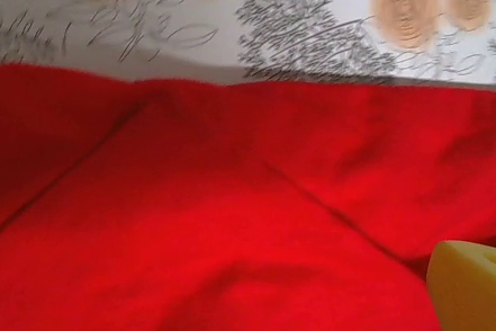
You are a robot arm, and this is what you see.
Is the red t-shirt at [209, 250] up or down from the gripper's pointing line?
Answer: down
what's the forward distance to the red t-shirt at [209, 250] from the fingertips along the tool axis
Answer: approximately 4.7 centimetres
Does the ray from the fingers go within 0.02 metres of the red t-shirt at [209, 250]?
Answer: nope
